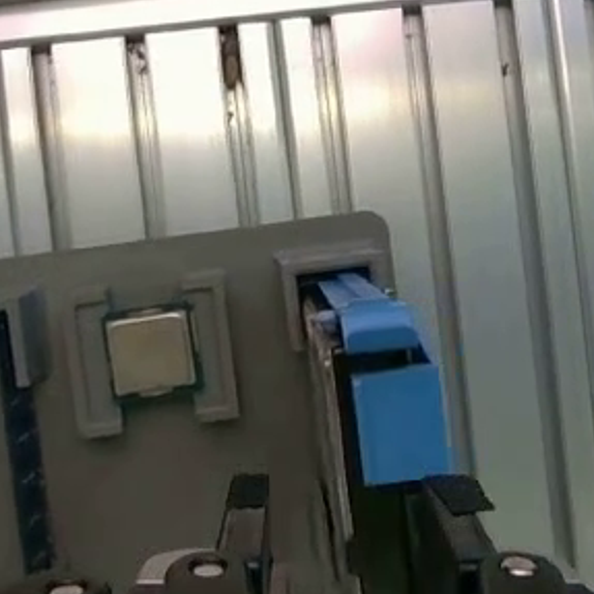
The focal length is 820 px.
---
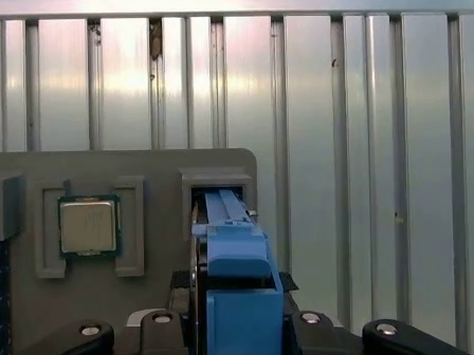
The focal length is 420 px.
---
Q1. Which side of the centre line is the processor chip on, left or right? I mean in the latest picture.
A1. Left.

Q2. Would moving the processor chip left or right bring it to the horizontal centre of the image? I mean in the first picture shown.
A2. Right.

